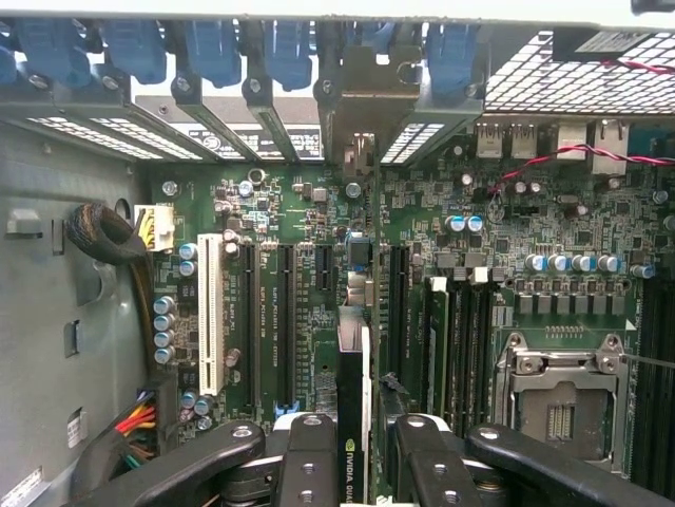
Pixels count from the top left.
Please verify whether the lens is less than 500mm from the empty processor socket at (559, 396).
a: No
b: Yes
b
In this picture, how far from the camera is pixel (70, 379)?
a: 408mm
b: 264mm
c: 171mm
c
Is it the case that pixel (552, 489) lies farther from the camera than the motherboard at (265, 211)?
a: No
b: Yes
a
How far into the scene is pixel (54, 40), counting from the camera?
a: 368mm
b: 103mm
c: 157mm
d: 240mm
b
Estimate how far from the lens pixel (478, 448) is.
a: 234mm
b: 95mm
c: 149mm
b
